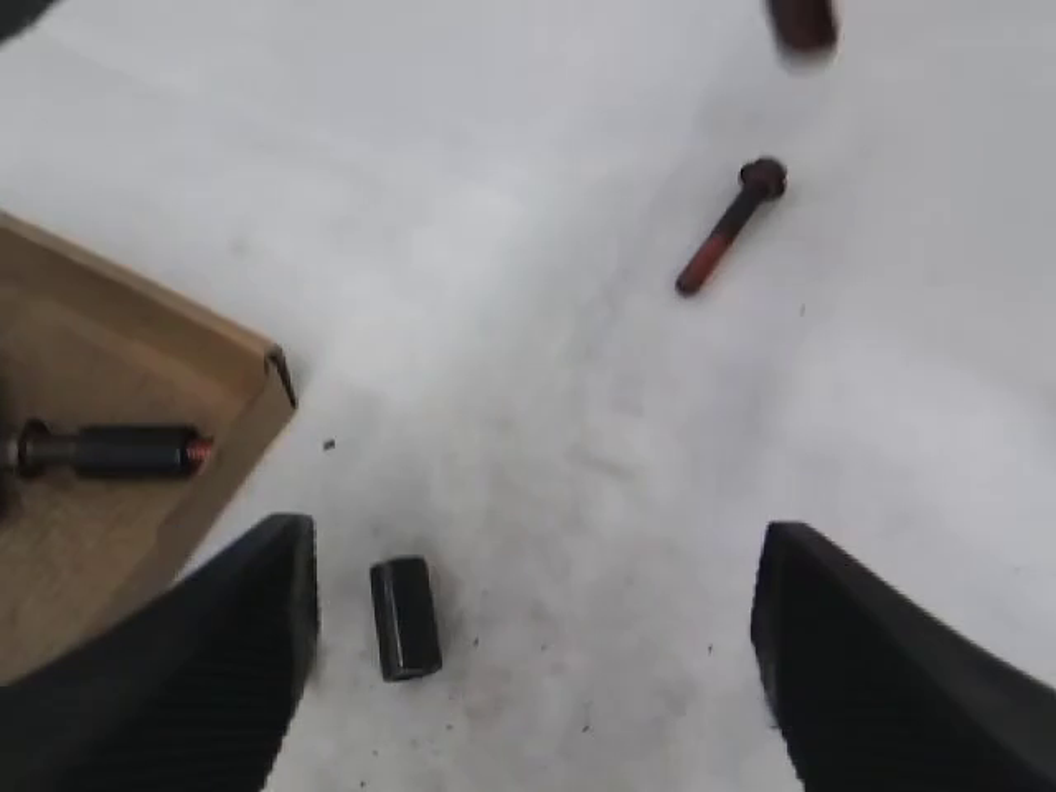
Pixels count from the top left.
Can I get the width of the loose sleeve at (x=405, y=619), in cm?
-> 1.7 cm.
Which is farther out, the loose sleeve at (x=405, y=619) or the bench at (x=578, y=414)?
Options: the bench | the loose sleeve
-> the bench
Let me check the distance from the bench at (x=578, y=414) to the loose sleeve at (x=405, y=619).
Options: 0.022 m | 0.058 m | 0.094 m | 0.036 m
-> 0.094 m
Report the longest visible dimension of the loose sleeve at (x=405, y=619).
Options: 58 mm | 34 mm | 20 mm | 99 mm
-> 34 mm
